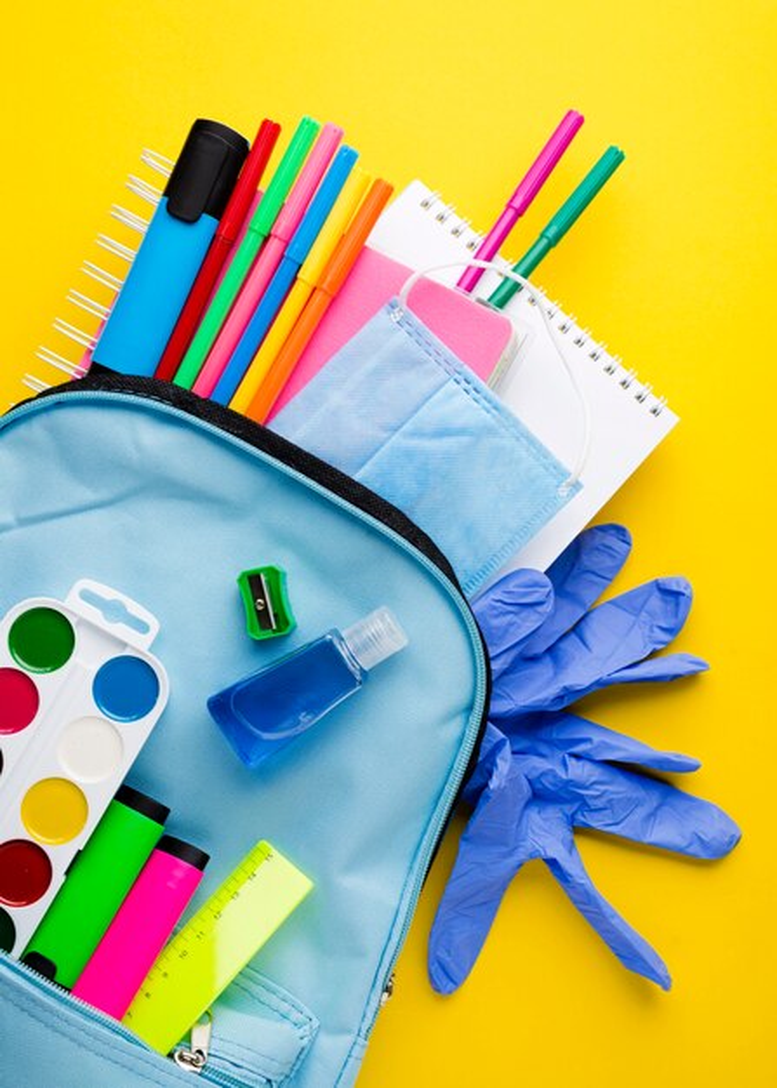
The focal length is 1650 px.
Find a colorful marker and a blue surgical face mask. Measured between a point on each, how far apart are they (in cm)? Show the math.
Colorful marker: at (247, 252), depth ≈ 62.1 cm
Blue surgical face mask: at (431, 442), depth ≈ 62.1 cm
Offset in the image plane ≈ 9.9 cm
Depth offset = 62.1 − 62.1 = 0.0 cm
Distance = √(offset in the image plane² + depth offset²) = √(9.9² + 0.0²) = 9.9 cm
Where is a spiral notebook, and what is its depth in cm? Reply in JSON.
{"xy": [543, 372], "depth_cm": 65.8}
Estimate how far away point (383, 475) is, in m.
0.618
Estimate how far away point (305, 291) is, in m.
0.623
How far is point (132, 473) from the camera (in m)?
0.579
